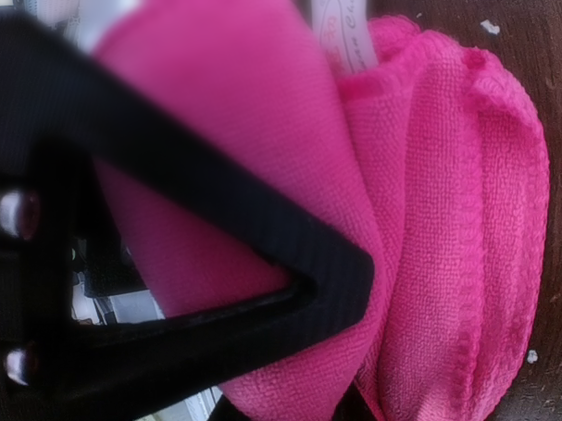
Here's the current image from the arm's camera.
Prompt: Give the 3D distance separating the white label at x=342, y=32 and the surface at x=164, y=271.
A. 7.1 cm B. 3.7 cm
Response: A. 7.1 cm

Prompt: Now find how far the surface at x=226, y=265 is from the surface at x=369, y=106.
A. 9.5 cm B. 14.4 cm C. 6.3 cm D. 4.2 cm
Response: D. 4.2 cm

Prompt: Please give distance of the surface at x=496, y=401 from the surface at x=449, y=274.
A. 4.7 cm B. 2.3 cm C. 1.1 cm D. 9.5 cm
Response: A. 4.7 cm

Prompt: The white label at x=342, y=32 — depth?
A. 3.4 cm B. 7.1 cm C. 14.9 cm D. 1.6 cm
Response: B. 7.1 cm

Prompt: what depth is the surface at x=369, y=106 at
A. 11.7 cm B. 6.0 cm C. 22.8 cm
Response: B. 6.0 cm

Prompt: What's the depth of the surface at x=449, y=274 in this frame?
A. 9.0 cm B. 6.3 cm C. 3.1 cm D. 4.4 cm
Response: B. 6.3 cm

